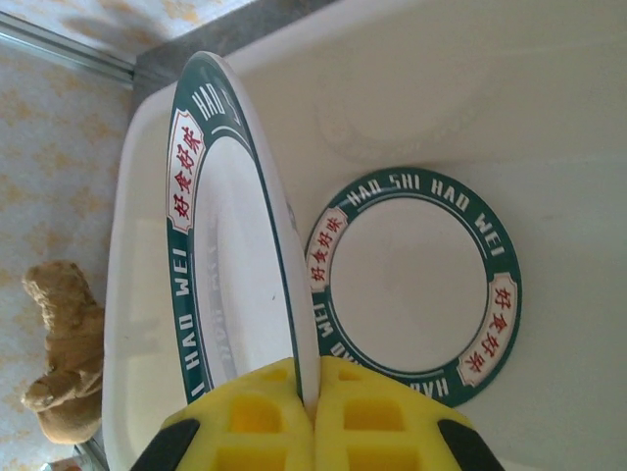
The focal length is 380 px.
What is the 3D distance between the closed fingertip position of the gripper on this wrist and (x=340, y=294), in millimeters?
223

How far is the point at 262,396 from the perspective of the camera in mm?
71

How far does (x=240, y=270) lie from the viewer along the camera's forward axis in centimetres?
16.1

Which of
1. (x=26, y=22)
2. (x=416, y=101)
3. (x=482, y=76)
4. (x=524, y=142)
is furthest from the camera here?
(x=26, y=22)

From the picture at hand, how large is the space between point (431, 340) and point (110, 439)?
8.36 inches

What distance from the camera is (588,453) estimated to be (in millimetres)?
216

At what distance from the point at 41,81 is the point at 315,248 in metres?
0.632

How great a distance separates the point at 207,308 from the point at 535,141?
223 millimetres

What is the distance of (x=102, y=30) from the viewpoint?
602 mm

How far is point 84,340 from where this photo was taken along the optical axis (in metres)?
0.593

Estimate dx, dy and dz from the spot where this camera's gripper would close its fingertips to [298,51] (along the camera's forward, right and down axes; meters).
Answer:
(0.051, -0.008, -0.103)

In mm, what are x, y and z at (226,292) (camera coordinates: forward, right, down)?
(173, -41, 27)

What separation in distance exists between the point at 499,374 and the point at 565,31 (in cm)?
22.3

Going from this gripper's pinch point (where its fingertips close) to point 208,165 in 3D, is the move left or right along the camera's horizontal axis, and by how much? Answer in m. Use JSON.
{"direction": "left", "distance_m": 0.045}

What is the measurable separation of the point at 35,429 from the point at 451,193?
0.843 metres

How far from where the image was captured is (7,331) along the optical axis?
651 millimetres

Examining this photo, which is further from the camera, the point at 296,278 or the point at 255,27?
the point at 255,27

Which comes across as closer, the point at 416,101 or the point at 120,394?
the point at 120,394

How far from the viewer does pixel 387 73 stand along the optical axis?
1.075ft

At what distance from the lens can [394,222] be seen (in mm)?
288

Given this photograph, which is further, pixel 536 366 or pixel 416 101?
pixel 416 101

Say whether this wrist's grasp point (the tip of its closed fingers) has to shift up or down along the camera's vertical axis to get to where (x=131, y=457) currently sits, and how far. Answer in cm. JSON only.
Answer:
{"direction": "down", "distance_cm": 9.8}

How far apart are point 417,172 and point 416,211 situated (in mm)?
29

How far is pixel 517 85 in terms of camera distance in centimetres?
25.6

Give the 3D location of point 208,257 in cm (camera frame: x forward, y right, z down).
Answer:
(17.9, -5.1, 1.2)

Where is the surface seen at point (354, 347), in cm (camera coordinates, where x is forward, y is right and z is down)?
(30.4, 2.9, 9.2)

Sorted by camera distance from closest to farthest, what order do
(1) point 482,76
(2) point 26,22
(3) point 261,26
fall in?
(1) point 482,76
(3) point 261,26
(2) point 26,22
